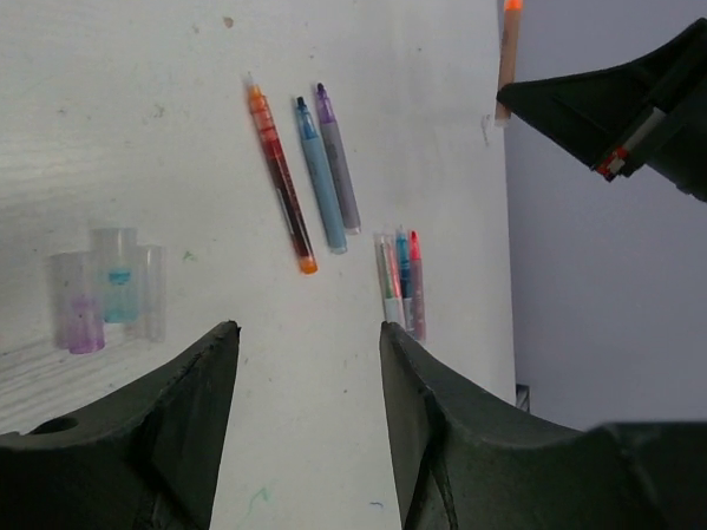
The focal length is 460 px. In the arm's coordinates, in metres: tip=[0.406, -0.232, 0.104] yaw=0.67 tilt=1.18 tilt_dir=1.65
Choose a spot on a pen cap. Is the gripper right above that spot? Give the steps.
Pen cap: at (78, 318)
Going straight down, the gripper lands at: (146, 309)
Gap right in the picture: about -0.030 m
Gap up in the picture: about -0.002 m
Picture right, in the arm's axes = (cos(yaw), sin(yaw)) = (cos(0.67), sin(0.67)) = (0.784, 0.621)
Picture up, in the arm's axes = (-sin(yaw), cos(yaw)) = (-0.621, 0.784)
Move = gap right * picture right + gap up * picture up = -0.030 * (0.784, 0.621) + (-0.002) * (-0.621, 0.784) = (-0.022, -0.020) m
Goal = tip + move = (0.406, -0.232) + (-0.022, -0.020) = (0.384, -0.252) m
Distance to move = sqrt((-0.022)^2 + (-0.020)^2) = 0.030 m
Lined up (within 0.02 m)? 0.030 >= 0.02, so no
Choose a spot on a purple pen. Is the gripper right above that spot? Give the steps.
Purple pen: at (331, 131)
Going straight down, the gripper lands at: (146, 309)
Gap right in the picture: about 0.125 m
Gap up in the picture: about 0.108 m
Picture right, in the arm's axes = (cos(yaw), sin(yaw)) = (cos(0.67), sin(0.67)) = (0.784, 0.621)
Picture up, in the arm's axes = (-sin(yaw), cos(yaw)) = (-0.621, 0.784)
Move = gap right * picture right + gap up * picture up = 0.125 * (0.784, 0.621) + 0.108 * (-0.621, 0.784) = (0.031, 0.162) m
Goal = tip + move = (0.406, -0.232) + (0.031, 0.162) = (0.437, -0.070) m
Distance to move = sqrt(0.031^2 + 0.162^2) = 0.165 m
Lined up (within 0.02 m)? 0.165 >= 0.02, so no
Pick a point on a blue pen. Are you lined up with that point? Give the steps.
Blue pen: at (314, 152)
Going straight down, the gripper lands at: (146, 309)
Gap right in the picture: about 0.108 m
Gap up in the picture: about 0.090 m
Picture right, in the arm's axes = (cos(yaw), sin(yaw)) = (cos(0.67), sin(0.67)) = (0.784, 0.621)
Picture up, in the arm's axes = (-sin(yaw), cos(yaw)) = (-0.621, 0.784)
Move = gap right * picture right + gap up * picture up = 0.108 * (0.784, 0.621) + 0.090 * (-0.621, 0.784) = (0.029, 0.138) m
Goal = tip + move = (0.406, -0.232) + (0.029, 0.138) = (0.435, -0.094) m
Distance to move = sqrt(0.029^2 + 0.138^2) = 0.141 m
Lined up (within 0.02 m)? 0.141 >= 0.02, so no
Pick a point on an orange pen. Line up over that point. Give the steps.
Orange pen: at (256, 99)
Going straight down, the gripper lands at: (146, 309)
Gap right in the picture: about 0.059 m
Gap up in the picture: about 0.109 m
Picture right, in the arm's axes = (cos(yaw), sin(yaw)) = (cos(0.67), sin(0.67)) = (0.784, 0.621)
Picture up, in the arm's axes = (-sin(yaw), cos(yaw)) = (-0.621, 0.784)
Move = gap right * picture right + gap up * picture up = 0.059 * (0.784, 0.621) + 0.109 * (-0.621, 0.784) = (-0.021, 0.122) m
Goal = tip + move = (0.406, -0.232) + (-0.021, 0.122) = (0.385, -0.110) m
Distance to move = sqrt((-0.021)^2 + 0.122^2) = 0.124 m
Lined up already (within 0.02 m)? 0.124 >= 0.02, so no
